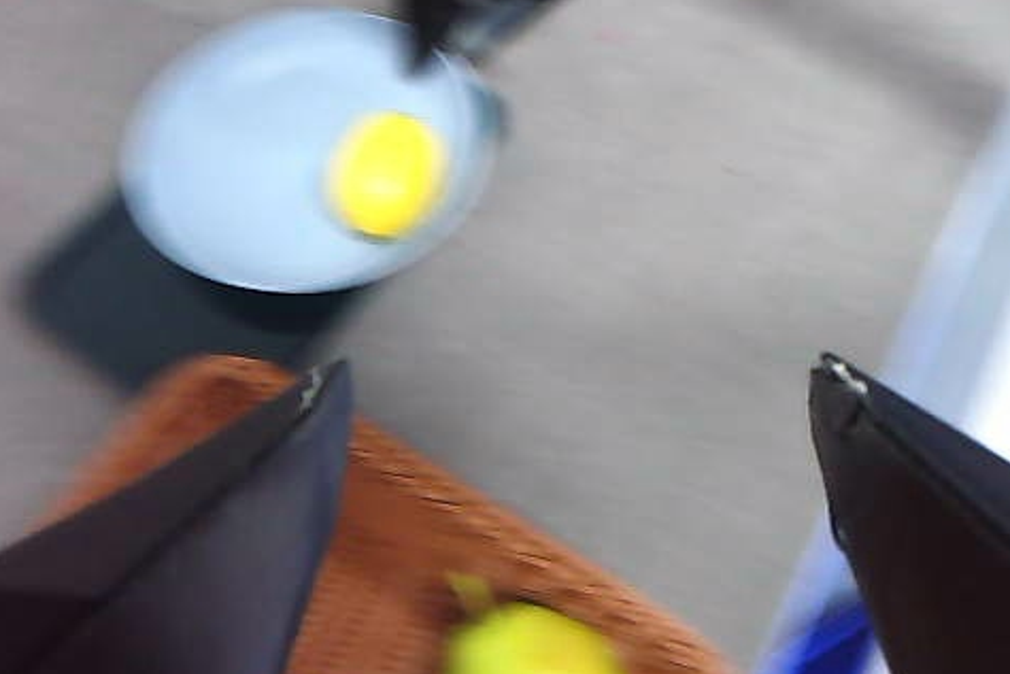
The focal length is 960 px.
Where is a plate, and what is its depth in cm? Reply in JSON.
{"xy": [251, 173], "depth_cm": 59.2}
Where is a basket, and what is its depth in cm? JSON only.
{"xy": [422, 579], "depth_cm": 46.0}
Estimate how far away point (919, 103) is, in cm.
62.7
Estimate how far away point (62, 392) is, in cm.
52.3
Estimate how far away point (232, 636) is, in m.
0.096
